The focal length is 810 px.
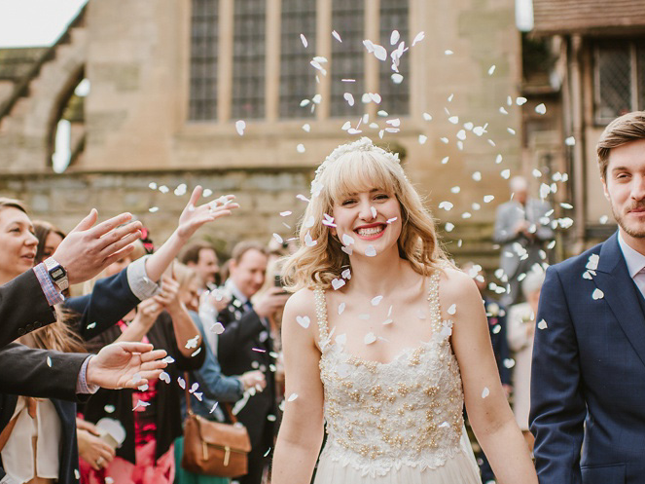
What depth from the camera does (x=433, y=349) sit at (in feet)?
10.1

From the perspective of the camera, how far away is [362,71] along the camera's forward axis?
1666 cm

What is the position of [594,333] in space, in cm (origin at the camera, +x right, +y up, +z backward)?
(100, -34, -299)

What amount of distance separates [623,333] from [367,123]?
40.9ft

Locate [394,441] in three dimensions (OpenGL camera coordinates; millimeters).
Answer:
(270, -748, -3050)

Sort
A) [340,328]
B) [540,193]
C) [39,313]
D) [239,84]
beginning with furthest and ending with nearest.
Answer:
[239,84] > [540,193] > [340,328] > [39,313]

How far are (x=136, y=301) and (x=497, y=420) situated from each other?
1.95 m

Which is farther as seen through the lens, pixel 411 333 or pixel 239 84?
pixel 239 84

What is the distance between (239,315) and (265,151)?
1062 cm

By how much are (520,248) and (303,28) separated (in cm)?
862

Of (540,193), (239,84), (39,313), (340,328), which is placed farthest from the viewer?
(239,84)

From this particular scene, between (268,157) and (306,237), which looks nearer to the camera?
(306,237)

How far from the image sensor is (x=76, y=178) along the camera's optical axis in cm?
1243

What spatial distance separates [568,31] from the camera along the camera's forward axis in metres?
13.2

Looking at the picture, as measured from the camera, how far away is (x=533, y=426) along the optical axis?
117 inches

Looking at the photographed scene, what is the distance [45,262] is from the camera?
2.73 m

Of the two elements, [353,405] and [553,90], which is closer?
[353,405]

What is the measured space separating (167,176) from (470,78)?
21.9 feet

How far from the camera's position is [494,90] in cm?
1578

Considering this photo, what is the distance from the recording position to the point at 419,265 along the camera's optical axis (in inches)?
130

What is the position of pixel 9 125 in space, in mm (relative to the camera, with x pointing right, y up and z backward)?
(-6669, 2485, -17277)

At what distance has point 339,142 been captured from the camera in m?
16.1

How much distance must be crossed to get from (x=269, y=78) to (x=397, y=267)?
14012mm
